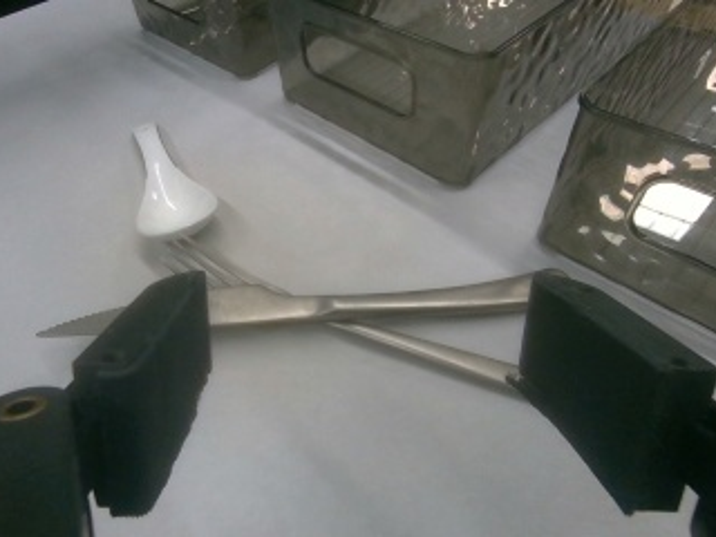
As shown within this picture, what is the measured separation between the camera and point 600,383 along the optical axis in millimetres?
81

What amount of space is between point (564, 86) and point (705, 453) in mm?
272

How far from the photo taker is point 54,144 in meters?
0.31

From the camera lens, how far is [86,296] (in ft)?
0.75

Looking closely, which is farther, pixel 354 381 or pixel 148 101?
pixel 148 101

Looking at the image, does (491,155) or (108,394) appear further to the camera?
(491,155)

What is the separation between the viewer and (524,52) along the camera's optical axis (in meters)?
0.23

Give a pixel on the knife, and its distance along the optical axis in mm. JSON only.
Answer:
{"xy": [341, 305], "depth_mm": 208}

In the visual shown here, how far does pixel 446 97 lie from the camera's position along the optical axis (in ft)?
0.76

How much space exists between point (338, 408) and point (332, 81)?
0.19 m

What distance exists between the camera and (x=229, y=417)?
0.19m

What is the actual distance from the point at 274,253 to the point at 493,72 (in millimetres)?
132

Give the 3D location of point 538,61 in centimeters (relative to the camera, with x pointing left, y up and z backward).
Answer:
(-8.9, 10.3, -24.8)

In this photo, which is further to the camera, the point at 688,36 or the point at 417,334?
the point at 688,36

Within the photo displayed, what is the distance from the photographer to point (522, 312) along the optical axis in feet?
0.72

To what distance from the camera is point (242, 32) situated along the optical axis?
327mm

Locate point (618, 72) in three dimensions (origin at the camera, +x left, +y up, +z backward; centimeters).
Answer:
(-10.6, 8.0, -20.6)

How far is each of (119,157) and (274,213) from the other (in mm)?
119
